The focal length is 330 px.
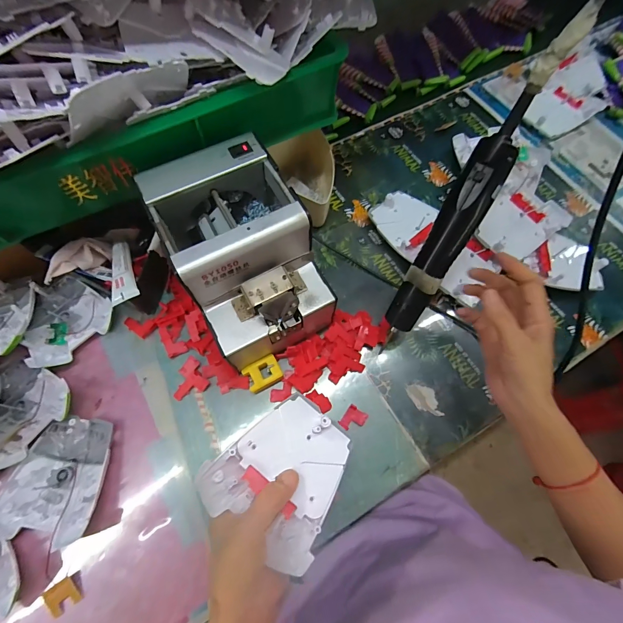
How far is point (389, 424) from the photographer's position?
1.202 feet

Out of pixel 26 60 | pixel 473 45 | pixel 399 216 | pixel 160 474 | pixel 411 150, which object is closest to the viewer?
pixel 26 60

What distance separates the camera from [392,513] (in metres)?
0.423

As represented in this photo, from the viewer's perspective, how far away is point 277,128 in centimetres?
37.2

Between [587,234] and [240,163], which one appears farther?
[587,234]

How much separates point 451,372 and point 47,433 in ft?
1.466

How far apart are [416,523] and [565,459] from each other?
187 millimetres

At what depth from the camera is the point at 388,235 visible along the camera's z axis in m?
0.433

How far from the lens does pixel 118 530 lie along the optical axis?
0.327 m

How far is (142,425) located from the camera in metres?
0.363

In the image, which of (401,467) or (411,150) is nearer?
(401,467)

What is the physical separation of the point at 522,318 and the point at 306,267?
0.210 metres

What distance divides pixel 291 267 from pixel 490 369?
0.711ft

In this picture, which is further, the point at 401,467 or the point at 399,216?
the point at 399,216

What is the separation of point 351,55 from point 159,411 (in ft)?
2.029

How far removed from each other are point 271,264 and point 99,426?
25.1cm

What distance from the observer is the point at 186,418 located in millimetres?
364

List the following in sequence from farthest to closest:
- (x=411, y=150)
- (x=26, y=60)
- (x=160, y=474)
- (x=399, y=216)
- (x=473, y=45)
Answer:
1. (x=473, y=45)
2. (x=411, y=150)
3. (x=399, y=216)
4. (x=160, y=474)
5. (x=26, y=60)

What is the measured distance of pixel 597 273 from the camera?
413 mm

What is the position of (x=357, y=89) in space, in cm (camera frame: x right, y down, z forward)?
(7.6, -36.8, 54.9)

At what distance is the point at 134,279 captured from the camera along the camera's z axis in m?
0.351

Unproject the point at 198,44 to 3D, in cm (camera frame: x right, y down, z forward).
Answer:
(-9.3, -22.1, 27.4)

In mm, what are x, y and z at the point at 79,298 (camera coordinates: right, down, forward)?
(-283, -15, 404)
